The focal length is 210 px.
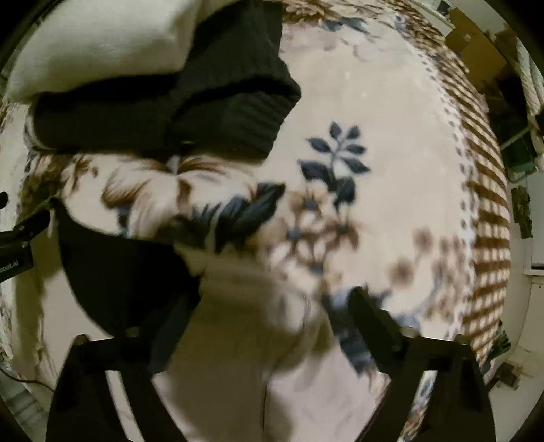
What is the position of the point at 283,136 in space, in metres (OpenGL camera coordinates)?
(0.014, 0.091, -0.185)

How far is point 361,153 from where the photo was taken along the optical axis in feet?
0.624

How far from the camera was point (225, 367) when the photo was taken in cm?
13.9

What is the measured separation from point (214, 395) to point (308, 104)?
0.300 meters

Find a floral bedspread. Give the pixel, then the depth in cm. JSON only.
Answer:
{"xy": [391, 143], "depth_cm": 19.6}

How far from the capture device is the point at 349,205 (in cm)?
17.9

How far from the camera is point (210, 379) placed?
13.6 centimetres

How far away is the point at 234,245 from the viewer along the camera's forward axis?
16.6 cm

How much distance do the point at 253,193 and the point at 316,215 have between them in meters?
0.056

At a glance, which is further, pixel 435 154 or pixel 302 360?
pixel 435 154

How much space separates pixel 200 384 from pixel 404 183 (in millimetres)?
283

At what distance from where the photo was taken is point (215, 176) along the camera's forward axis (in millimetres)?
173

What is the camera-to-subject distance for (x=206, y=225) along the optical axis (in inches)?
6.52

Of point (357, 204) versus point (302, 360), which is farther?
point (357, 204)

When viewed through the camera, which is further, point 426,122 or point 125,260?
point 426,122

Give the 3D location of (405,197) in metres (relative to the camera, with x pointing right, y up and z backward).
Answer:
(0.148, 0.036, -0.186)

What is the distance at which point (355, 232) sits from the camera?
17.5 cm

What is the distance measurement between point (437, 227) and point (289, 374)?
0.729ft
